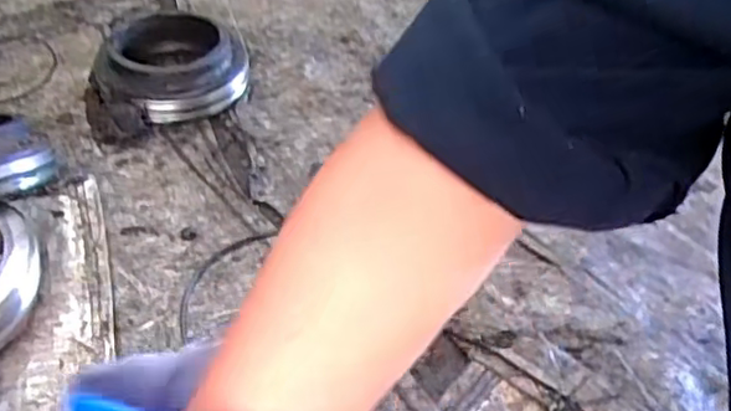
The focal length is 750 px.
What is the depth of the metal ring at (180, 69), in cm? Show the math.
Endpoints: (91, 70), (249, 70)
Actual span ≈ 16.7 cm
Span in the image = 249 - 91 = 158 px
Depth = focal length · actual span / span in the image = 750 · 16.7 / 158 = 79.3 cm
